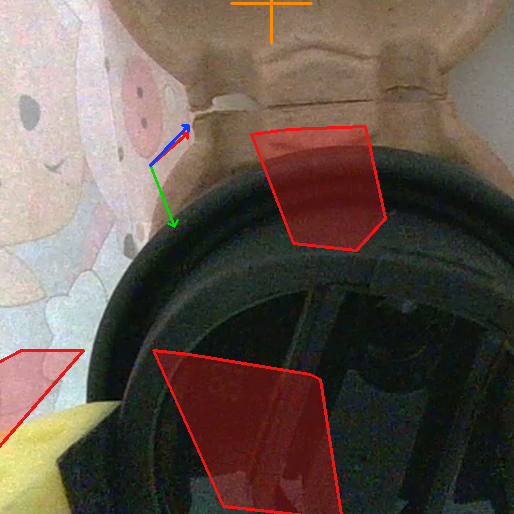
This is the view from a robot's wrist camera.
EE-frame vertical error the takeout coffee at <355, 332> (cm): 2.0 up
